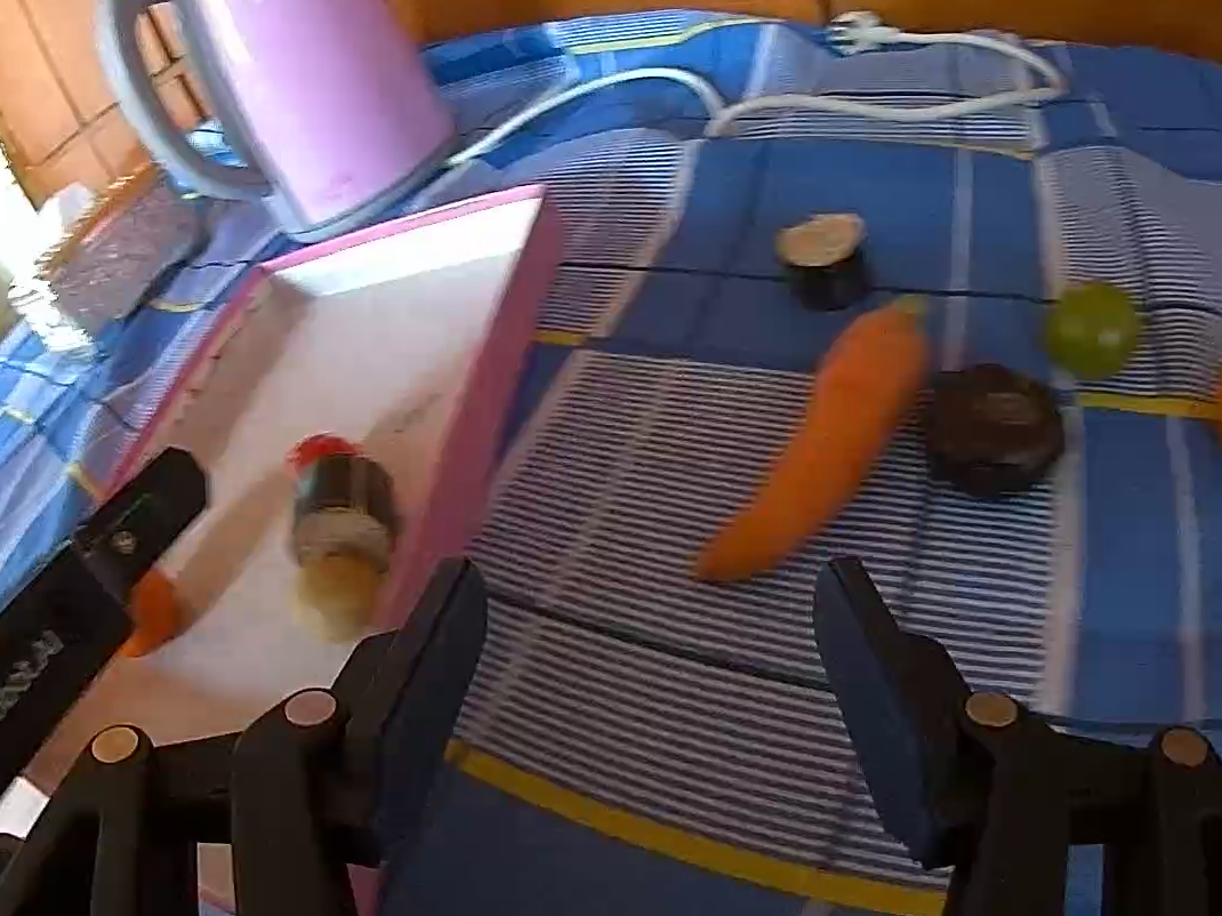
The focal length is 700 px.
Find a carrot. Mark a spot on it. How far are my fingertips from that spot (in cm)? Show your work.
Where the fingertips would meet: at (654, 574), depth: about 12.9 cm
Carrot: at (869, 375), depth: about 19.5 cm
Ahead = object depth - fingertip depth = 19.5 - 12.9 = 6.6 cm
Right of the fingertips: about 6.2 cm
Down from the fingertips: about -3.8 cm
Distance = sqrt(ahead^2 + right^2 + down^2) = sqrt(6.6^2 + 6.2^2 + (-3.8)^2) = 9.8 cm
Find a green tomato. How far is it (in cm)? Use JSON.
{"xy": [1092, 329], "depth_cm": 18.7}
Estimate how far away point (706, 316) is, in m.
0.269
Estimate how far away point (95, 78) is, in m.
0.740
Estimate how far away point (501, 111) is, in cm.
50.4
